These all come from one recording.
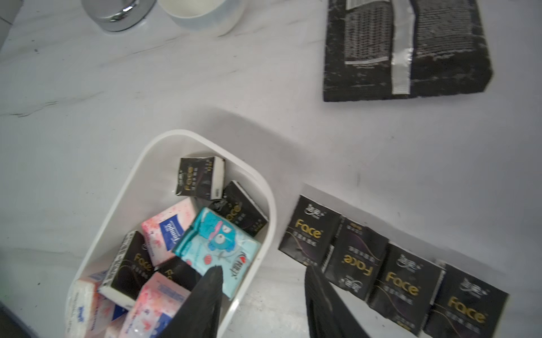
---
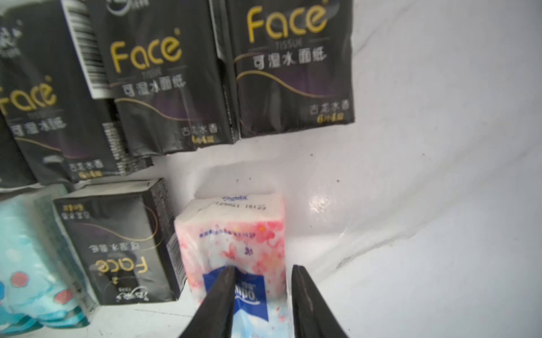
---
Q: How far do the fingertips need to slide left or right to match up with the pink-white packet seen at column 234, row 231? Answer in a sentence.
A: The TCP must translate sideways to align with the pink-white packet seen at column 234, row 231, by 0.014 m left.
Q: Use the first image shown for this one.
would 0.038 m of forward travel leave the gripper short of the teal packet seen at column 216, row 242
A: yes
